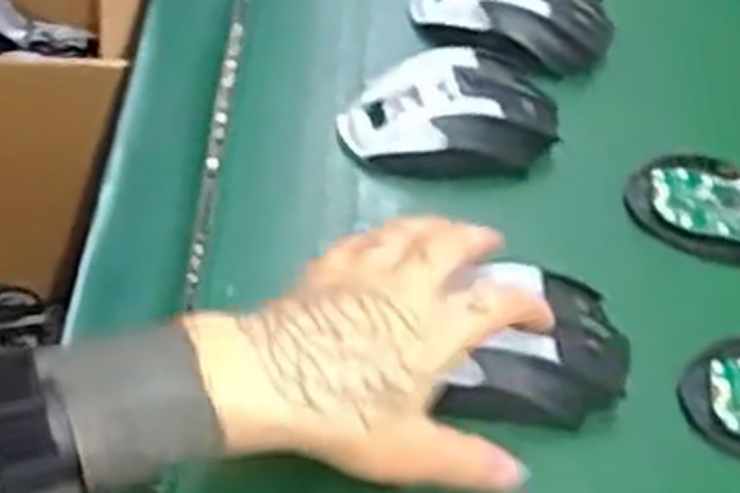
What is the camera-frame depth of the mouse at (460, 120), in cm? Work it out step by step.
Opposite edges: (336, 120), (558, 120)
Physical span across the line of sight ≈ 11.8 cm
Apparent span = 558 - 336 = 222 px
Focal length ≈ 1270 px
Distance = focal length * physical span / apparent span = 1270 * 11.8 / 222 = 67.5 cm
